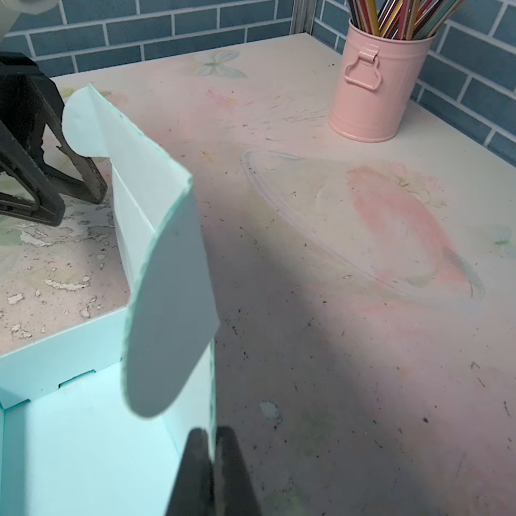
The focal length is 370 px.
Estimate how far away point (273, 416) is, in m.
0.254
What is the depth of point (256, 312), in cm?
30.8
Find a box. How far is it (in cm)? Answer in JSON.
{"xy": [87, 407], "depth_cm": 25.3}
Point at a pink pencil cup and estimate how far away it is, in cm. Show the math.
Position in the image: (379, 68)
Endpoints: (338, 76), (410, 93)
Span in the image = sqrt((410 - 338)^2 + (93 - 76)^2) = 74 px
Real span ≈ 8.5 cm
Depth = focal length * real span / span in the image = 370 * 8.5 / 74 = 42.5 cm
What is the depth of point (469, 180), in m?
0.424
